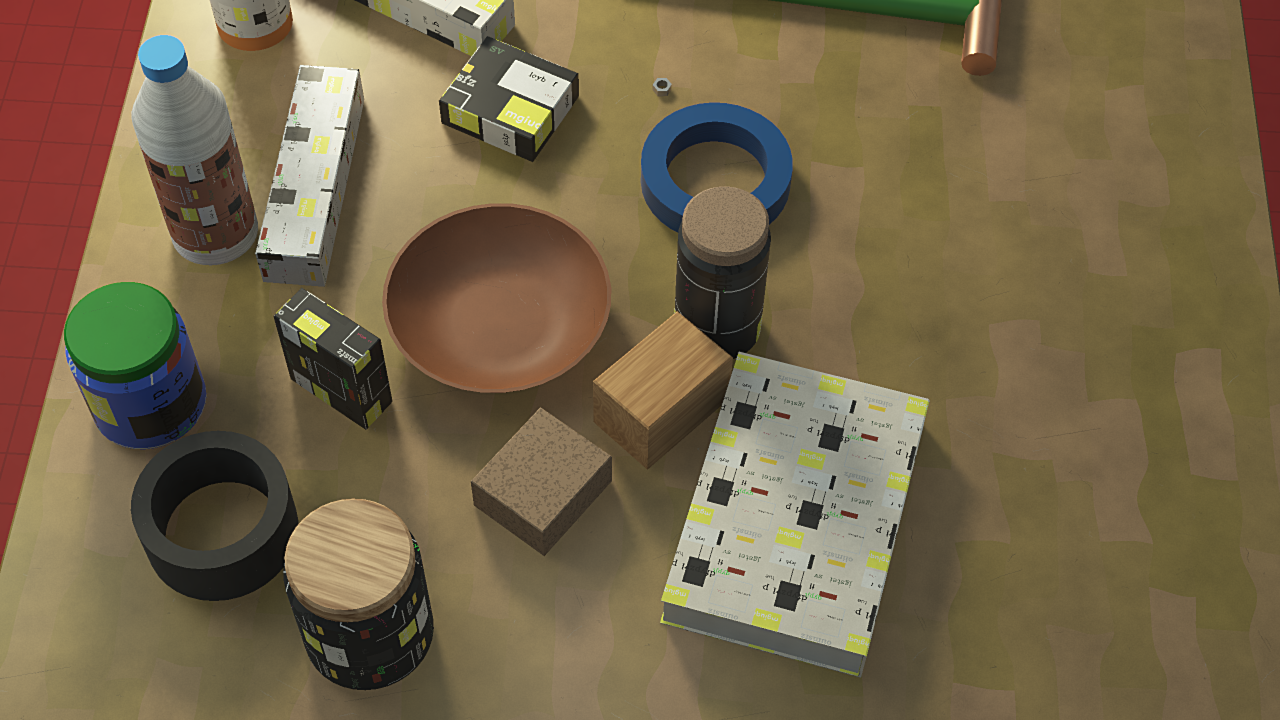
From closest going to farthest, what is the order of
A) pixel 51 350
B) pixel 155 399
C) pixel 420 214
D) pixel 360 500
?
pixel 360 500, pixel 155 399, pixel 420 214, pixel 51 350

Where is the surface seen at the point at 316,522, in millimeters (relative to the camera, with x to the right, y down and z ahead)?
(-197, 99, 1170)

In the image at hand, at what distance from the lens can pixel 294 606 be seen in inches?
45.75

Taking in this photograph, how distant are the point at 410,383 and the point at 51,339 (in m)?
0.913

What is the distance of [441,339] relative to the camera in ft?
4.506

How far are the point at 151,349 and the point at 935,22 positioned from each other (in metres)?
0.680

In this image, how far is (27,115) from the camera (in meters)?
2.298

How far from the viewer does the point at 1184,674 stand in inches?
49.10

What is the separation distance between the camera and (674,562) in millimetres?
1248

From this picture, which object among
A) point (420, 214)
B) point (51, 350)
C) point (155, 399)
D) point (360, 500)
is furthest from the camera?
point (51, 350)

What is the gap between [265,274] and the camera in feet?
4.574

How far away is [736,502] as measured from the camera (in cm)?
127.2

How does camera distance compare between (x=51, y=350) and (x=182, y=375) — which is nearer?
(x=182, y=375)

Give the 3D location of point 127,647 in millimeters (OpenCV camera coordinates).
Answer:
(-333, 187, 1250)

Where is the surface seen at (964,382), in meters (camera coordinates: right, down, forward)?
(0.230, 0.016, 1.364)

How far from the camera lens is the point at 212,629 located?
1257mm

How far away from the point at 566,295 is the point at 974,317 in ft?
0.970

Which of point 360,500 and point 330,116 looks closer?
point 360,500

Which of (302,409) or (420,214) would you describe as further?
(420,214)

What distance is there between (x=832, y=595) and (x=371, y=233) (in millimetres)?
448

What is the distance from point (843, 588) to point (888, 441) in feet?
0.377

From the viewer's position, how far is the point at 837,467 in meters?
1.286

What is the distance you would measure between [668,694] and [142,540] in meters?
0.352
